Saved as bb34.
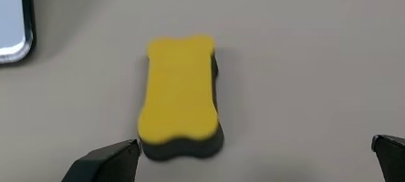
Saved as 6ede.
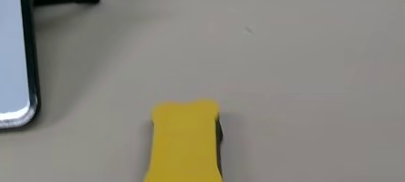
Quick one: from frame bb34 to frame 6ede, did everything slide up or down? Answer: down
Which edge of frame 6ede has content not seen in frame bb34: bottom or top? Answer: top
